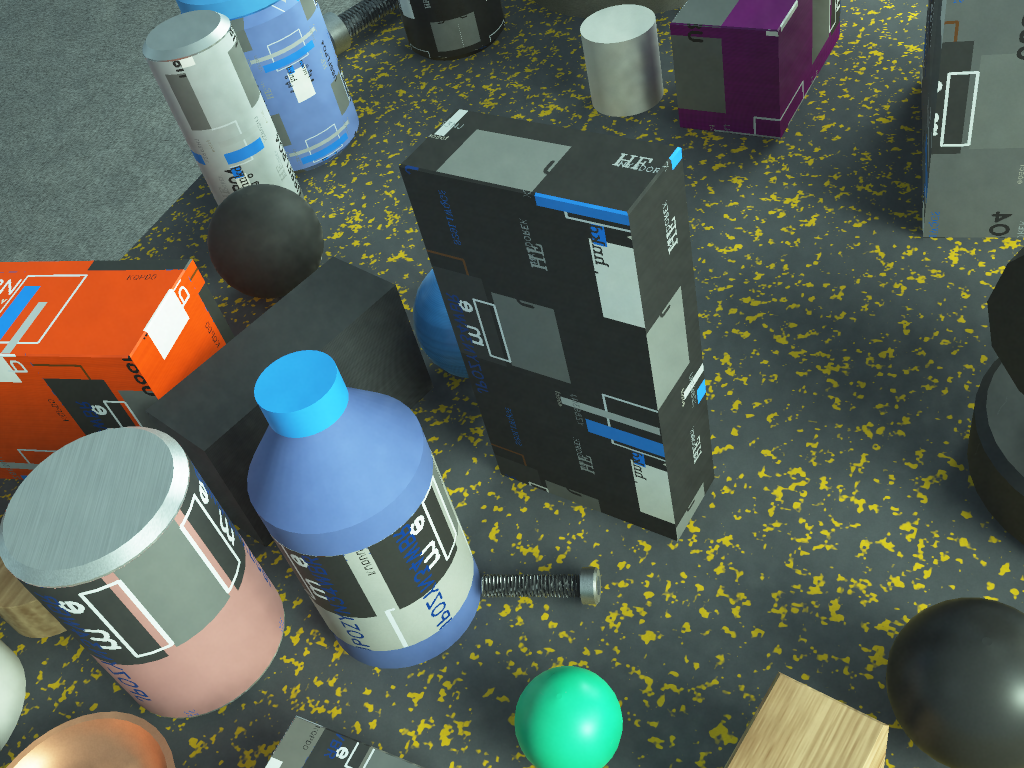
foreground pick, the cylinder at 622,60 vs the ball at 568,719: ball
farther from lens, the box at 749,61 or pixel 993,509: box at 749,61
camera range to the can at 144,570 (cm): 37.3
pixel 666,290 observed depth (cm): 36.7
